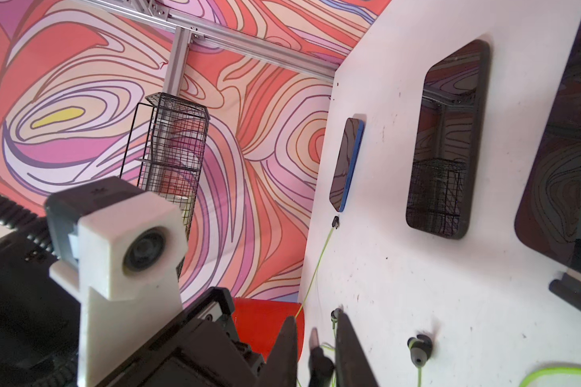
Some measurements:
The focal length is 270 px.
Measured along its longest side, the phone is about 6.0 inches.
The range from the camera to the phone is 9.3 inches.
